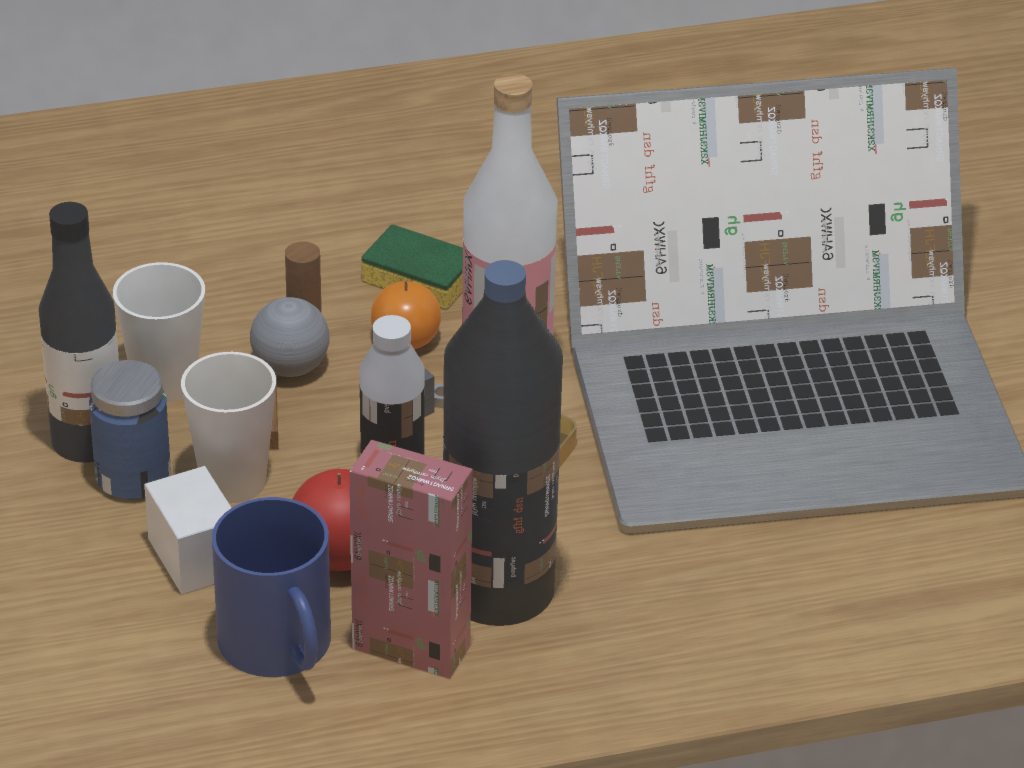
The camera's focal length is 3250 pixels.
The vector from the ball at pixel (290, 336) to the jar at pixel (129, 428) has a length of 19 centimetres.
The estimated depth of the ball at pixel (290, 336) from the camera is 269 centimetres.
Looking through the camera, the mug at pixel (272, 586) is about 240 centimetres away.
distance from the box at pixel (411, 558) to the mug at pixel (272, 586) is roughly 10 centimetres
